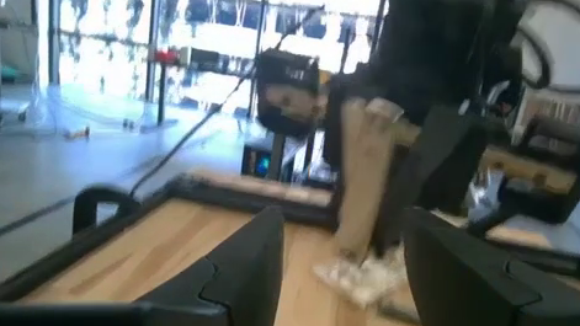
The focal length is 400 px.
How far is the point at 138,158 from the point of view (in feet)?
11.986

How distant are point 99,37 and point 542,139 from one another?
5126mm

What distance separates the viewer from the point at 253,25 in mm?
4148

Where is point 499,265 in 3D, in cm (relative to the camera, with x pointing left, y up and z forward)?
(-3.8, -1.9, 7.0)

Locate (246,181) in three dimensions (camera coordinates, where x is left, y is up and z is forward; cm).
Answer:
(8.8, -3.8, 84.1)

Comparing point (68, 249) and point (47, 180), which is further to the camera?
point (47, 180)

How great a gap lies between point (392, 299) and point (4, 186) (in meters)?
3.016

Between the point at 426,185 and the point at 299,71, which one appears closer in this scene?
the point at 426,185

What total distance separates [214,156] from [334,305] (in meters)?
3.337

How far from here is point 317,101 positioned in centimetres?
22.7

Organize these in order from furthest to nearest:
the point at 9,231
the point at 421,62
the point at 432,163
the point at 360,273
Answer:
1. the point at 9,231
2. the point at 360,273
3. the point at 421,62
4. the point at 432,163

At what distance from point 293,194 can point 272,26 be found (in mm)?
3615

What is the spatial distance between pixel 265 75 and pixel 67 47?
5.270 metres

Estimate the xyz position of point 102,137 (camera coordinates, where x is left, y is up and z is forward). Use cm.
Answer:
(187.8, 26.4, 411.1)

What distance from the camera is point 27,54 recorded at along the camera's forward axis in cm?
429.0

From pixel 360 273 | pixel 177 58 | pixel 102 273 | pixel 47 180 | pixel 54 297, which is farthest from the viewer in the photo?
pixel 177 58

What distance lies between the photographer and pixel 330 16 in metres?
3.871

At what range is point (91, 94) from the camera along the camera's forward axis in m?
4.725

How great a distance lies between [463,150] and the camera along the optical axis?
18.2cm

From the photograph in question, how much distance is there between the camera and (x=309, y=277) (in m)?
0.539

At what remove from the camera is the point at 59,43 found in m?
4.675

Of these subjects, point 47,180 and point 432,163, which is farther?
point 47,180

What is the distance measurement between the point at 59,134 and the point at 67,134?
0.202 ft
